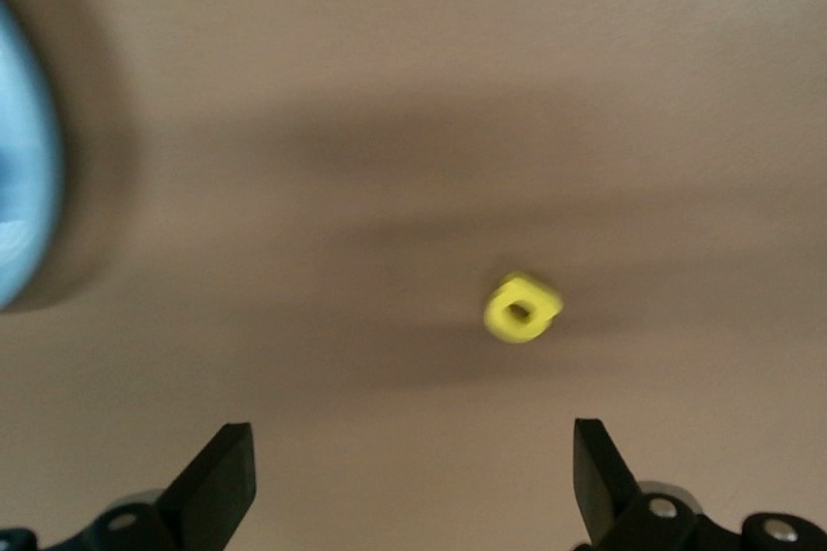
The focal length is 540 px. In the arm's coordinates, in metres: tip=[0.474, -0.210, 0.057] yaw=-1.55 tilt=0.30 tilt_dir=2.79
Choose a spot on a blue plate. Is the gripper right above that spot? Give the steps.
Blue plate: at (32, 184)
Where the gripper would land: (444, 314)
Offset right in the picture ≈ -0.159 m
Offset up in the picture ≈ 0.059 m
Picture right, in the arm's axes = (cos(yaw), sin(yaw)) = (cos(-1.55), sin(-1.55)) = (0.021, -1.000)
Picture up, in the arm's axes = (-sin(yaw), cos(yaw)) = (1.000, 0.021)
Move = offset right × picture right + offset up × picture up = -0.159 × (0.021, -1.000) + 0.059 × (1.000, 0.021) = (0.056, 0.160) m
Target = tip + move = (0.474, -0.210) + (0.056, 0.160) = (0.530, -0.050) m
Length of the move = √(0.056² + 0.160²) = 0.170 m
Lined up (within 0.02 m)? 0.170 ≥ 0.02, so no
